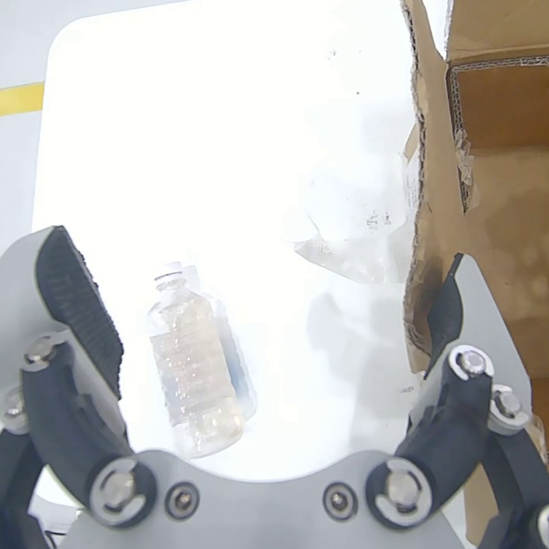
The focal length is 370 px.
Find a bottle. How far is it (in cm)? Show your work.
Location: (204, 410)
Edges: (157, 367), (222, 349)
Size in the image = sqrt((222 - 157)^2 + (367 - 349)^2) = 67 px
Real size: about 6.5 cm
Depth = focal length * real size / size in the image = 370 * 6.5 / 67 = 35.9 cm
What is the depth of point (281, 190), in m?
0.400
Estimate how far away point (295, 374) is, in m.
0.374
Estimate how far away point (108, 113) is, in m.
0.451
